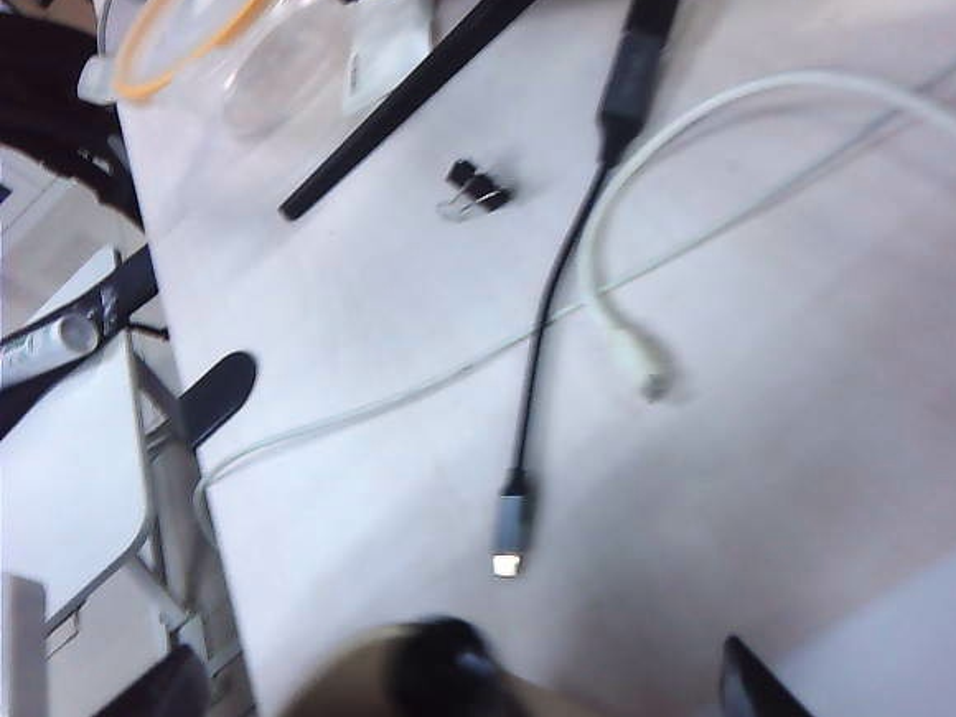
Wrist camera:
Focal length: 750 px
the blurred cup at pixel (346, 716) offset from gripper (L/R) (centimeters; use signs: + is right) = -3
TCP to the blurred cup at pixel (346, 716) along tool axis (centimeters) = 3
